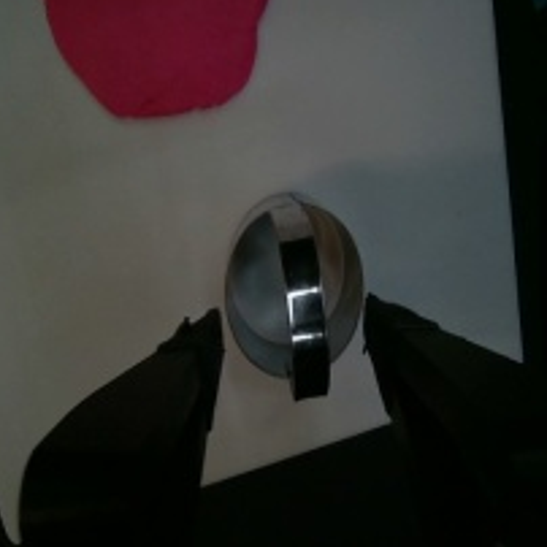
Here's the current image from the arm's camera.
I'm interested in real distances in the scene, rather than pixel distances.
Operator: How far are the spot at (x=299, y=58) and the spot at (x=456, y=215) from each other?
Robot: 9.2 cm.
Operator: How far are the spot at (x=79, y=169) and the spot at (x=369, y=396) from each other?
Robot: 15.9 cm.
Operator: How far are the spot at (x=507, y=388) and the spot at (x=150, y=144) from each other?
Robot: 15.3 cm.
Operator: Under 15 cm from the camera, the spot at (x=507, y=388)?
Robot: Yes.
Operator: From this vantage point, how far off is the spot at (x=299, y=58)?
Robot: 18.3 cm.
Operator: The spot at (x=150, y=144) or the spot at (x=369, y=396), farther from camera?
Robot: The spot at (x=369, y=396).
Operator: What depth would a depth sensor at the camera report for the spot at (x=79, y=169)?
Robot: 18.3 cm.
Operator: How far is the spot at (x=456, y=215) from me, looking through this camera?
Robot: 20.2 cm.
